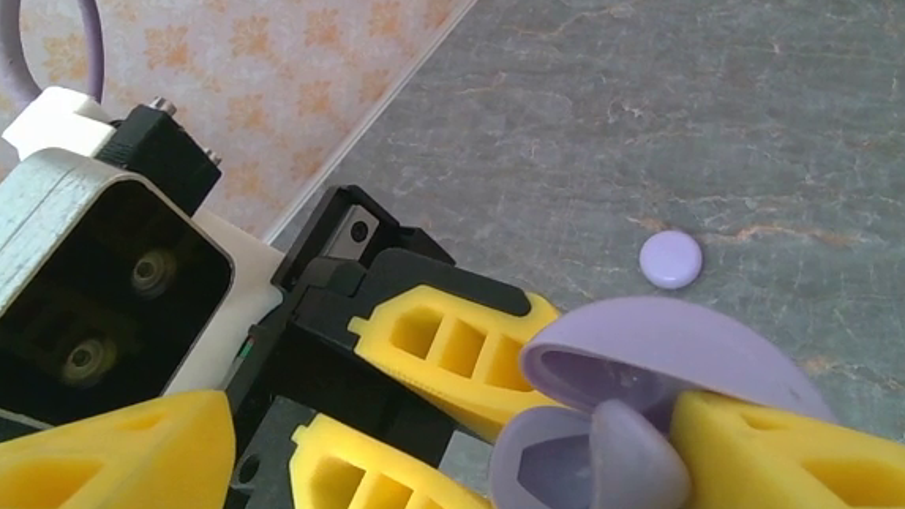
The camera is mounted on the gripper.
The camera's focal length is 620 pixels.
What distance separates the small lilac disc from the camera? Round it. Tell me briefly. The small lilac disc sits 50 cm from the camera.
Work out where to send the fingers, relative to themselves, to reach the lilac earbud at (640, 475). Round it. Answer in a sentence. For the tool tip to get to the lilac earbud at (640, 475), move it 3 cm right, 0 cm down and 1 cm back.
Please say if the small lilac disc is on the left or right of the tool. Answer in a sentence. To grasp the small lilac disc, the jaws have to slide right.
